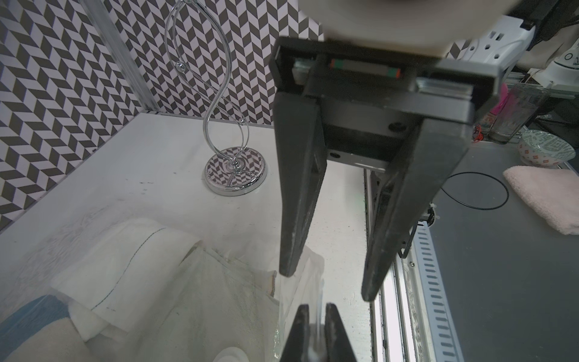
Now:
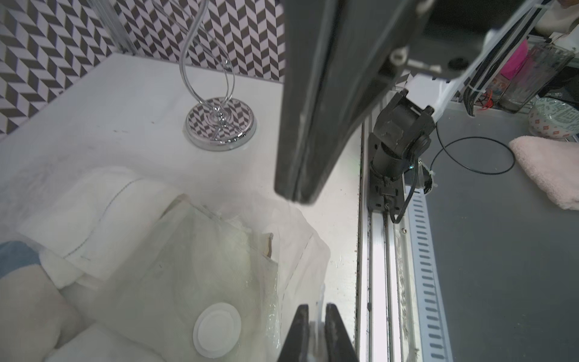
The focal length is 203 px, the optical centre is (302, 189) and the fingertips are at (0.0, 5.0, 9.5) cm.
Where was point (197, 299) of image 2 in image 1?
[209, 344]
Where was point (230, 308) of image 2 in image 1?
[239, 352]
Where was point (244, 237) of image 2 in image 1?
[249, 277]
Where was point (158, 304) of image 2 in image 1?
[177, 352]
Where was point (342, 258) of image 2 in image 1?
[354, 295]
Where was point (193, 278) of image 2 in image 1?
[205, 323]
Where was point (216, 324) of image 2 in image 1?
out of view
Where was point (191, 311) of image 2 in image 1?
[203, 357]
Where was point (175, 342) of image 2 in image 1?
out of view
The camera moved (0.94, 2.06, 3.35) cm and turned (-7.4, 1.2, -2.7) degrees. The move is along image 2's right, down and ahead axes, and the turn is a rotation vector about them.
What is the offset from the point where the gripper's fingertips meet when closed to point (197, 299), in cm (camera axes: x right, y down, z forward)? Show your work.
Same point in image 1: (209, 344)
Lens distortion: small
Corrected for the turn = (209, 344) rotated by (7.4, -1.2, 2.7) degrees = (206, 303)
Disparity in x = 206 - 197 = 9 px, too small to triangulate
Depth by eye ≈ 27.3 cm
Right of the camera ≈ -14.2 cm
Down from the camera ≈ 13.8 cm
From the fingertips = (right, down, depth) - fingertips = (-14.2, 13.8, 27.3) - (0.0, 5.0, 9.5) = (-14.2, 8.8, 17.8) cm
Would the fingertips close on that exact spot? no
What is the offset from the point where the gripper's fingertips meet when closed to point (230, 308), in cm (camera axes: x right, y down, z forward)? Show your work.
Same point in image 1: (239, 352)
Lens distortion: small
Corrected for the turn = (239, 352) rotated by (7.4, -1.2, 2.7) degrees = (234, 311)
Disparity in x = 234 - 230 = 4 px, too small to triangulate
Depth by eye ≈ 27.4 cm
Right of the camera ≈ -9.8 cm
Down from the camera ≈ 15.0 cm
From the fingertips = (right, down, depth) - fingertips = (-9.8, 15.0, 27.4) - (0.0, 5.0, 9.5) = (-9.8, 10.0, 17.9) cm
Would the fingertips close on that exact spot? no
